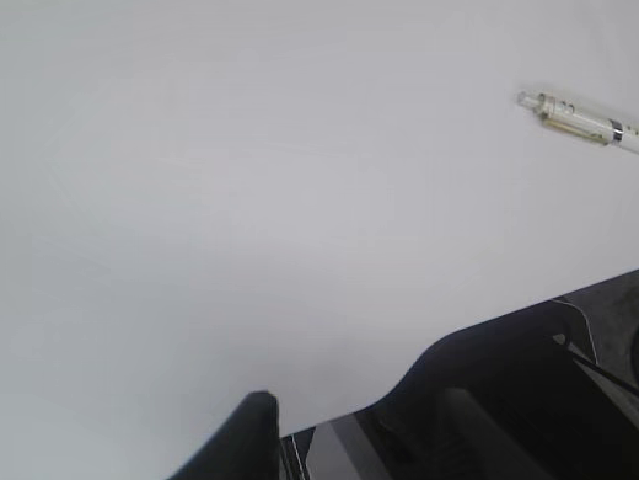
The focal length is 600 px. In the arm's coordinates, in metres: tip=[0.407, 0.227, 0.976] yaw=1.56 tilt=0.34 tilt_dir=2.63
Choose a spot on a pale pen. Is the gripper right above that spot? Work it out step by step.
Pale pen: at (626, 137)
Spot straight below the gripper: (290, 306)
Error right in the image ≈ 0.191 m
Error up in the image ≈ 0.094 m
Image right, in the arm's axes = (cos(yaw), sin(yaw)) = (cos(1.56), sin(1.56)) = (0.011, 1.000)
Image up, in the arm's axes = (-sin(yaw), cos(yaw)) = (-1.000, 0.011)
Move = error right × image right + error up × image up = 0.191 × (0.011, 1.000) + 0.094 × (-1.000, 0.011) = (-0.092, 0.192) m
Target = tip + move = (0.407, 0.227) + (-0.092, 0.192) = (0.315, 0.419) m
Distance to move = √((-0.092)² + 0.192²) = 0.213 m
Lined up (within 0.02 m)? 0.213 ≥ 0.02, so no
